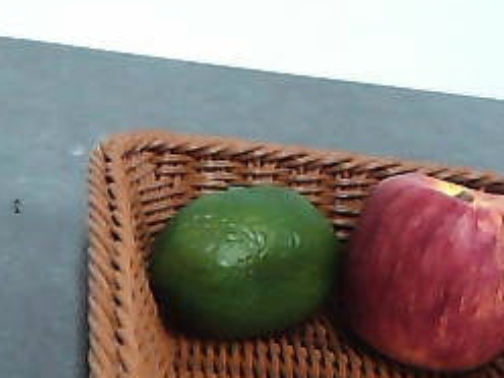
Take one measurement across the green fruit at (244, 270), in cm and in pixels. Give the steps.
Physical size ≈ 5.6 cm
Edges: (244, 187), (244, 336)
Size in the image = 336 − 187 = 149 px
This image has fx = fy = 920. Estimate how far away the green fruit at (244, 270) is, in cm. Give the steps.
Depth = focal length × physical size ÷ size in the image = 920 × 5.6 ÷ 149 = 34.6 cm
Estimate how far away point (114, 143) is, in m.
0.39
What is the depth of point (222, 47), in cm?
74.0
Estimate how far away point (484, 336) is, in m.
0.34
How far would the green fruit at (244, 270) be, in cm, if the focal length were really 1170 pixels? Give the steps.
Depth = focal length × physical size ÷ size in the image = 1170 × 5.6 ÷ 149 = 44.0 cm
